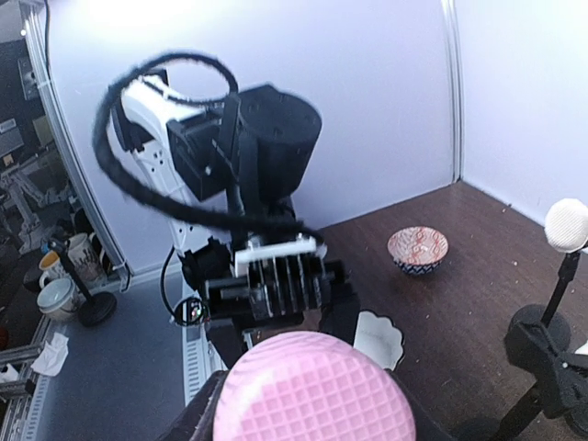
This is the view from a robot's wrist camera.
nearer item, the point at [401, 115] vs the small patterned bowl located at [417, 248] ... The small patterned bowl located at [417, 248].
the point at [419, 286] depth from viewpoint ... 54.5 cm.
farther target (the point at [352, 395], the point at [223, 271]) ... The point at [223, 271].
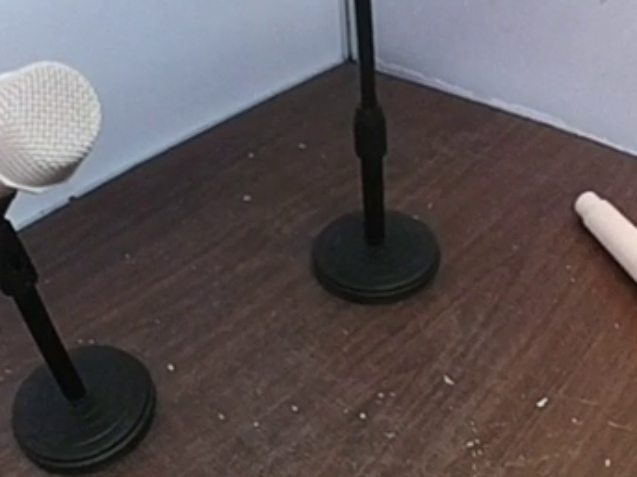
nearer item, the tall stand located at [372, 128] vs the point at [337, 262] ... The tall stand located at [372, 128].
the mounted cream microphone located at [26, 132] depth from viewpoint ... 20.5 cm.
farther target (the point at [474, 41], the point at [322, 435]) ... The point at [474, 41].
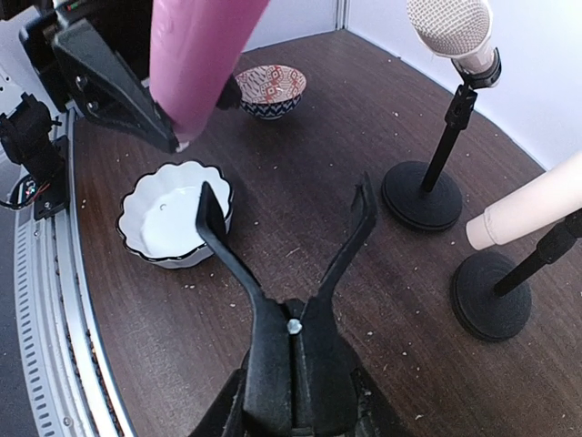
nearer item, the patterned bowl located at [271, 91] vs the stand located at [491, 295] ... The stand.
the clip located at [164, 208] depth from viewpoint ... 36.5 cm.
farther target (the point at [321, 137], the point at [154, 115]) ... The point at [321, 137].
